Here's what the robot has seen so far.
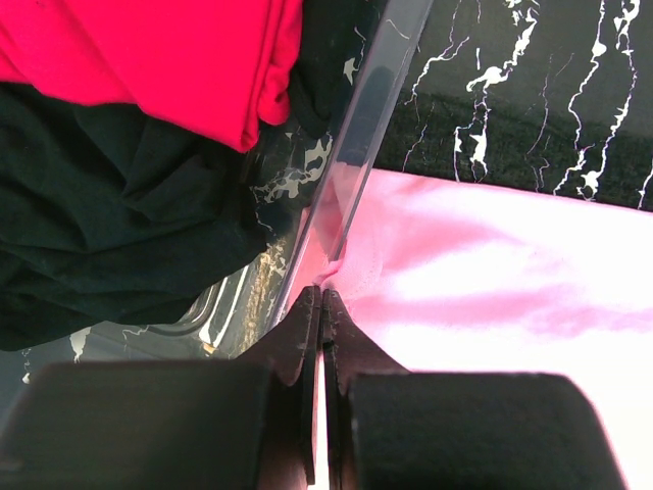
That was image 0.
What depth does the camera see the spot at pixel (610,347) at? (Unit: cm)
22.3
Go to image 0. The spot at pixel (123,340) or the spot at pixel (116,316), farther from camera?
spot at pixel (123,340)
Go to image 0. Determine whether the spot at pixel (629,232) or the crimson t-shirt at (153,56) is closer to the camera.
crimson t-shirt at (153,56)
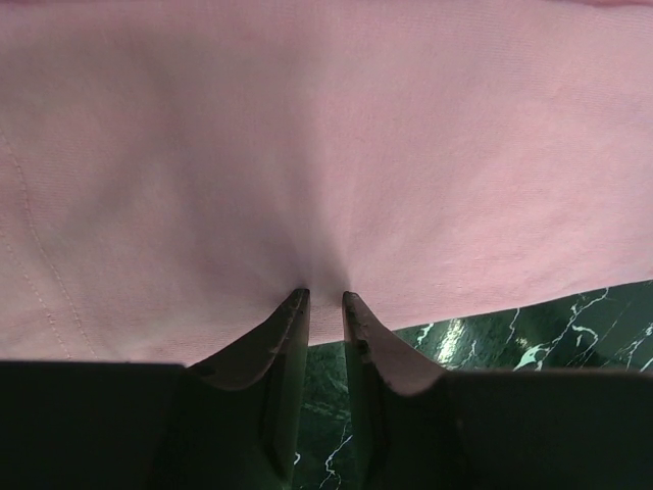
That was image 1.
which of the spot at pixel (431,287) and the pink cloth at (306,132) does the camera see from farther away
spot at pixel (431,287)
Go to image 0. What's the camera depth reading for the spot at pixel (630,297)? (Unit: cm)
22.0
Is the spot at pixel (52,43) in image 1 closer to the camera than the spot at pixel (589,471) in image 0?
No.
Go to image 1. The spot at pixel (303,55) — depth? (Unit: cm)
10.6
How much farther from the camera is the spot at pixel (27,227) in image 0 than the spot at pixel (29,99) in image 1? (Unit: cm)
10.3
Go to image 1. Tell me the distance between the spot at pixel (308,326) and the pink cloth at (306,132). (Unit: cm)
7.4
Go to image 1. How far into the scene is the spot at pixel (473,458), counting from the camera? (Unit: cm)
3.2
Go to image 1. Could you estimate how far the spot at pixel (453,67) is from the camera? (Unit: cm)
12.0
